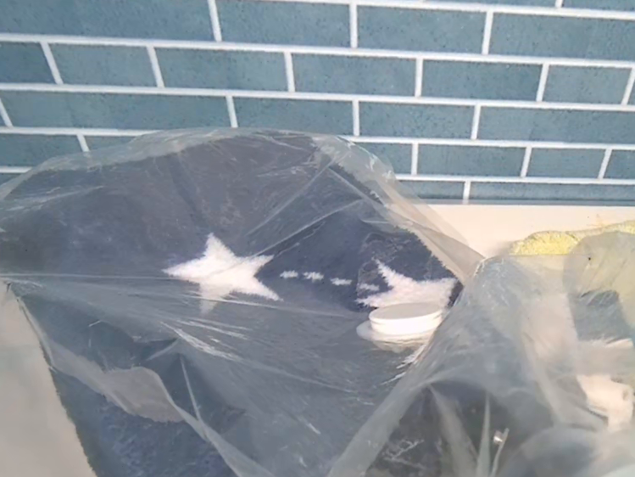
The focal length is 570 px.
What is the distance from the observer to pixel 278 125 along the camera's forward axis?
0.621m

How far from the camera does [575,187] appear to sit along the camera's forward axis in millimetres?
624

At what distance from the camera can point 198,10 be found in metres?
0.572

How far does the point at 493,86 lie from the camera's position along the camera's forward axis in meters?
0.575

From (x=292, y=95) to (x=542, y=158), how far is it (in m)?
0.265

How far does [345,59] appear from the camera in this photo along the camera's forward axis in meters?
0.580

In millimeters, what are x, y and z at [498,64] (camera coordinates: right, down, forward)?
(178, -152, 562)

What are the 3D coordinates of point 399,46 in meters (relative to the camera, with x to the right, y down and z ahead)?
(0.083, -0.161, 0.567)

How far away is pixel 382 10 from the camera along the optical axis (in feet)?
1.811

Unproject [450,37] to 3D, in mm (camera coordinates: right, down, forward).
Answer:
(129, -168, 556)

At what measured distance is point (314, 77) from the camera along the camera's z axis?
593 millimetres

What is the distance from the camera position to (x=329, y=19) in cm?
56.1

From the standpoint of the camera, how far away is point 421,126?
0.607 m
